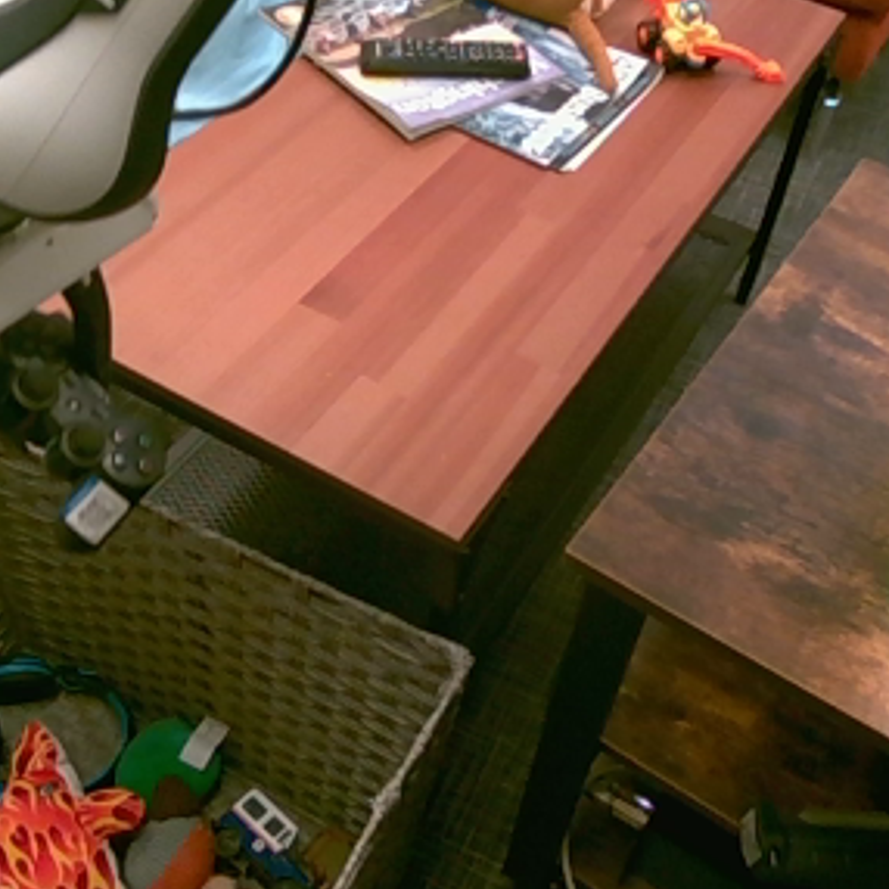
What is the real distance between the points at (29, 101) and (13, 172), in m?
0.033
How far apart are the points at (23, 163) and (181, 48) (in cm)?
8.0
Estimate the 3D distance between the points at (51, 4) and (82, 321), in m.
0.304
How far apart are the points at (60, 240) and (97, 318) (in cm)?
7.1
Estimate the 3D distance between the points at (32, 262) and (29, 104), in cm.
21.8
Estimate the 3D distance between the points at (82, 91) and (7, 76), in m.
0.028
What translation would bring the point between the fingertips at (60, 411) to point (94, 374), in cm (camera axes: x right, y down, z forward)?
2.0, -2.4, 0.6
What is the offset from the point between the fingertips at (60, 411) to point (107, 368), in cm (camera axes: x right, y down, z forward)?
2.9, -2.7, 0.0
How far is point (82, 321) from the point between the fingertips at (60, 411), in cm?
6.8
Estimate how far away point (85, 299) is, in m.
0.731
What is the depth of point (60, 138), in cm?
48.5
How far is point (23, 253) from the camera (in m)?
0.671
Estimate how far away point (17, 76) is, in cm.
47.3
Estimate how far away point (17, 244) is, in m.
0.668
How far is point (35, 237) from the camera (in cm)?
67.4
